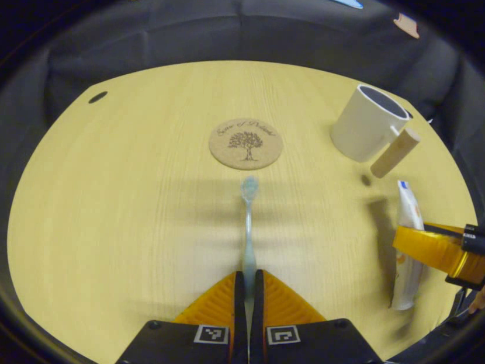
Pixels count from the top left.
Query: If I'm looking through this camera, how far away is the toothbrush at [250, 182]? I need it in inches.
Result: Roughly 7.6 in.
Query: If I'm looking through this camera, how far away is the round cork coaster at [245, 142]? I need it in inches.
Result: Roughly 9.0 in.
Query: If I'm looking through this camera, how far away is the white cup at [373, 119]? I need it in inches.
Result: Roughly 6.7 in.
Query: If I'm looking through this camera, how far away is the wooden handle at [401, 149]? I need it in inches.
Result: Roughly 5.6 in.
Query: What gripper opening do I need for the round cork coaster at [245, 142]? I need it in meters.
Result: 0.095 m
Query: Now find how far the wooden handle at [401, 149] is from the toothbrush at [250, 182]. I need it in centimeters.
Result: I'd say 17.2 cm.
